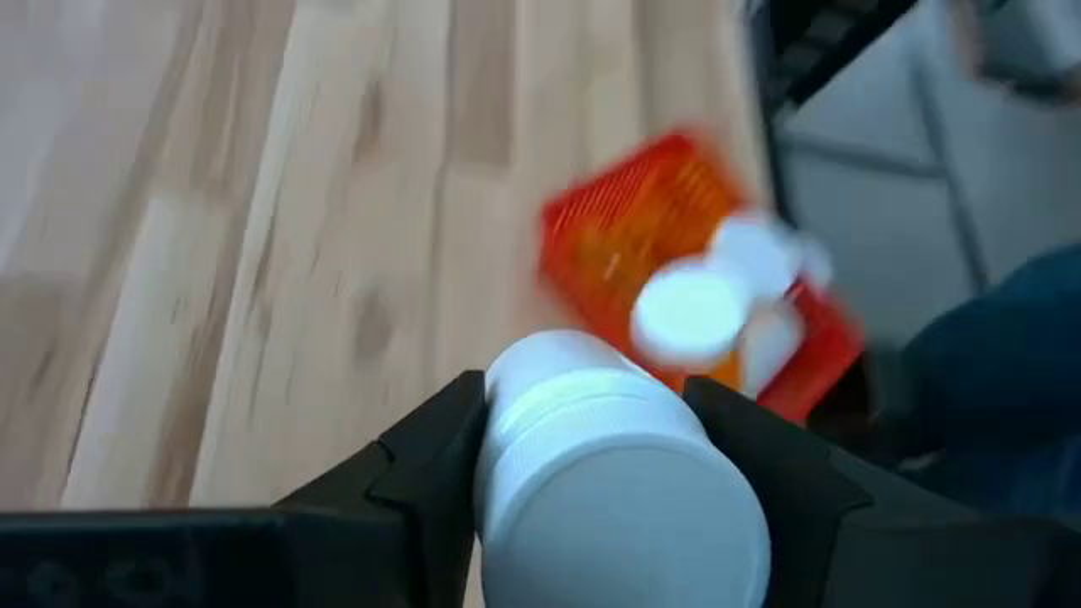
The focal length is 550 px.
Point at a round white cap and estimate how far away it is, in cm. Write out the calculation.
Location: (696, 298)
Opposite edges: (635, 304), (745, 321)
Size in the image = sqrt((745 - 635)^2 + (321 - 304)^2) = 111 px
Actual size: about 4.6 cm
Distance from the camera = focal length * actual size / size in the image = 550 * 4.6 / 111 = 22.8 cm
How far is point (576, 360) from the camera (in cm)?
9.6
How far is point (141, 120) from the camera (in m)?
0.268
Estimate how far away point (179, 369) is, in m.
0.238
